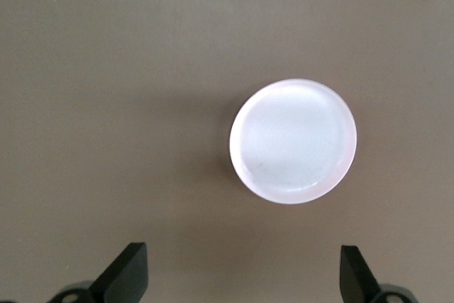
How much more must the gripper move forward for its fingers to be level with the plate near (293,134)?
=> 0.328m in the pointing direction.
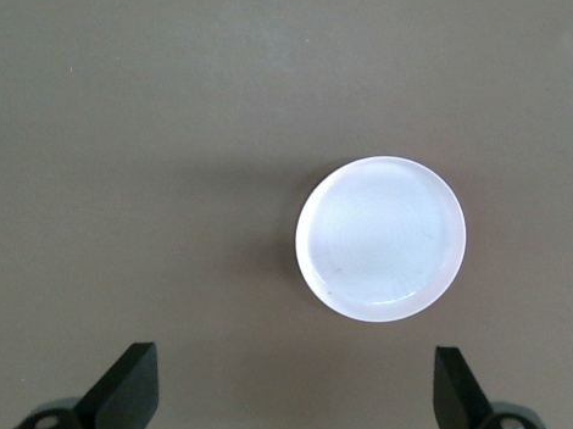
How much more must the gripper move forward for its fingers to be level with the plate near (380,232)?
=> 0.358m in the pointing direction.
